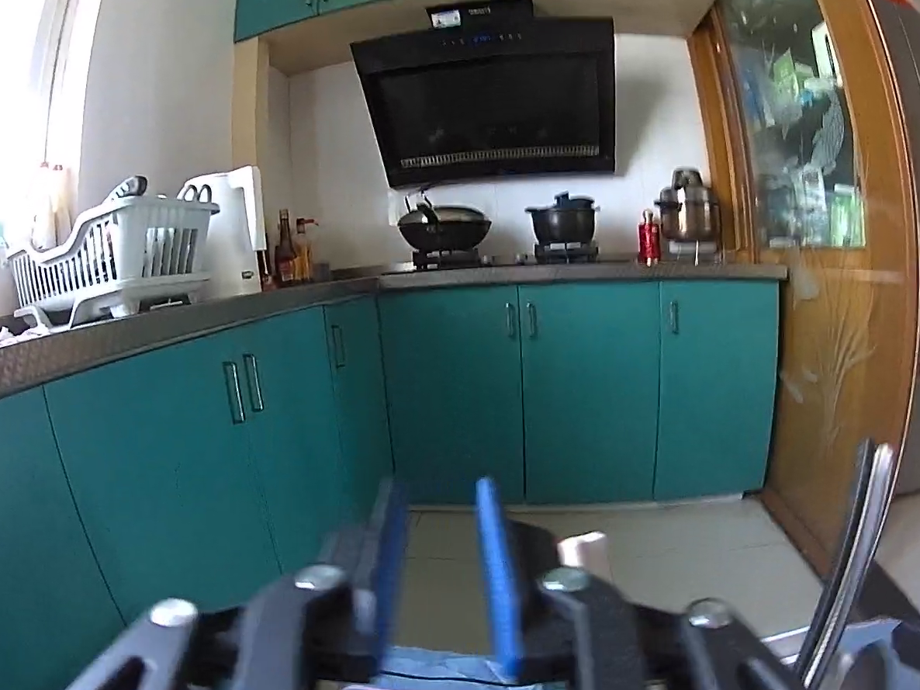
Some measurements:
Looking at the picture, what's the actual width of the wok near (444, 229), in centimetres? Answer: ~15.9 centimetres.
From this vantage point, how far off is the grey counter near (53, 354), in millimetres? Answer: ~365 millimetres.
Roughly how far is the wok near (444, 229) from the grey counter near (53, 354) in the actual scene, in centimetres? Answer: ~126.7 centimetres.
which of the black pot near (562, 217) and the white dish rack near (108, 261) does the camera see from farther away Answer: The black pot.
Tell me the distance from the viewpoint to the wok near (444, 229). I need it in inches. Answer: ~58.6 inches.
